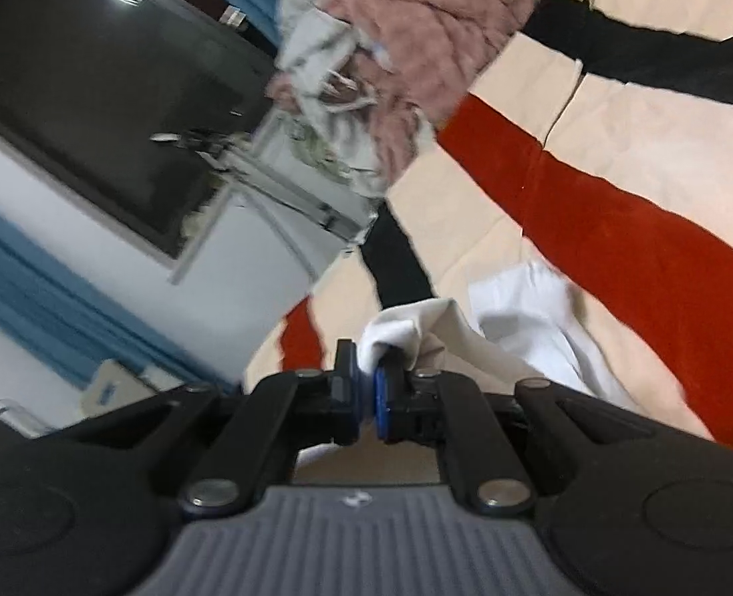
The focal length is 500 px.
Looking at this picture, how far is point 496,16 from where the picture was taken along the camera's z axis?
1.066 m

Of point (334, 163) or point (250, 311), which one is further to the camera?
point (250, 311)

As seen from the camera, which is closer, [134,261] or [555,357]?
[555,357]

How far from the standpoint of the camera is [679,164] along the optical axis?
12.98 inches

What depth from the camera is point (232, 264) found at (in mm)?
1952

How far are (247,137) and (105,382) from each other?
102.2 cm

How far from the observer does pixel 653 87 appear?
1.282 ft

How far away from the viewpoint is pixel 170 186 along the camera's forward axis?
6.177 ft

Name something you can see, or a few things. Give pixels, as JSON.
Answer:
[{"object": "dark window", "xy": [105, 85]}, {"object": "white garment", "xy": [526, 326]}]

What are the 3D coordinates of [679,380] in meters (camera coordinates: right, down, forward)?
(0.182, 0.054, 0.247)

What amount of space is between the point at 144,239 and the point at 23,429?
949 mm

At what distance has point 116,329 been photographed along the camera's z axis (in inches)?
75.44

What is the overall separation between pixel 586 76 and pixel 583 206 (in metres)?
0.201

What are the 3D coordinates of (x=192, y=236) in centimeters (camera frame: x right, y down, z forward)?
(-70.9, -23.7, 192.5)

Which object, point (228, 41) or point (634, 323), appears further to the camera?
point (228, 41)

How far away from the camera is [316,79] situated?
48.32 inches

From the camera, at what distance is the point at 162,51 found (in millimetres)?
1653

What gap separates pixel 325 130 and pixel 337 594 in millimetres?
1398
